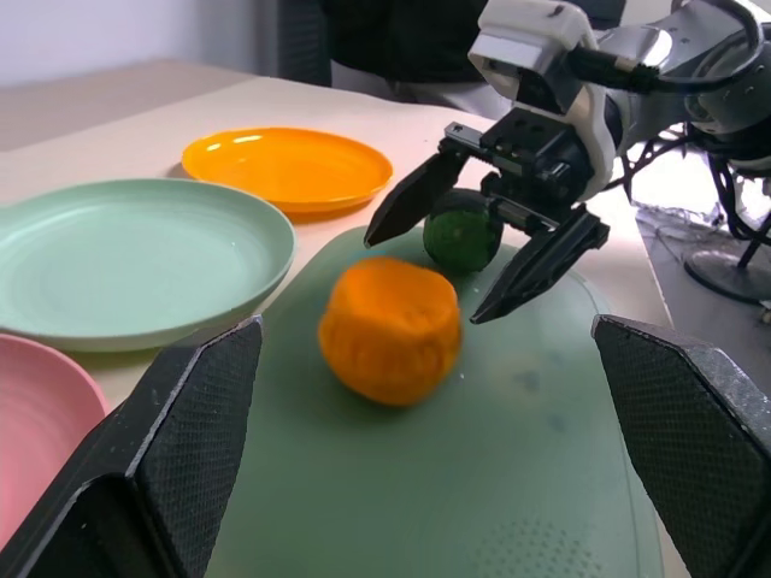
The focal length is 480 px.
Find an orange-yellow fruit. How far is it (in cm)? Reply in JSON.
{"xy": [389, 330], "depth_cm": 21.1}
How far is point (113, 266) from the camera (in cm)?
30.0
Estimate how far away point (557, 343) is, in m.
0.286
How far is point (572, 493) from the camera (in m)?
0.202
